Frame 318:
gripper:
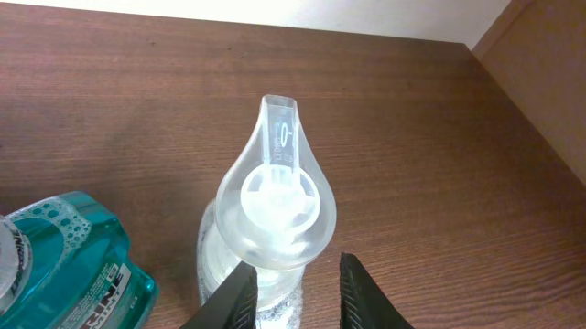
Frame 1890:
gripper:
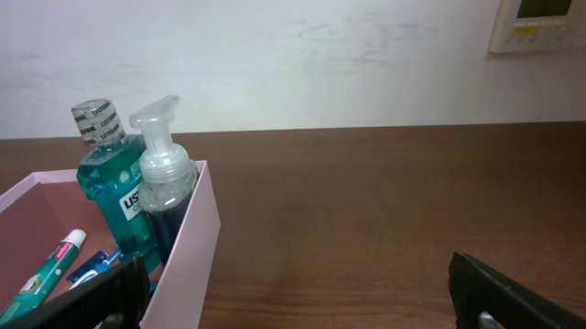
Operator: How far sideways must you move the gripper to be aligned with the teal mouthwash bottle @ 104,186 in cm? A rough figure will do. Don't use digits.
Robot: Left: sixteen centimetres.
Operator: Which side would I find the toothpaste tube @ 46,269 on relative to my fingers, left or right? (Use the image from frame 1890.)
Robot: Left.
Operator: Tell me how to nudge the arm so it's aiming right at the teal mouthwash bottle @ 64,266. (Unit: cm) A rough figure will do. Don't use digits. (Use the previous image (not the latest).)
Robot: Left: seven centimetres and up: zero centimetres.
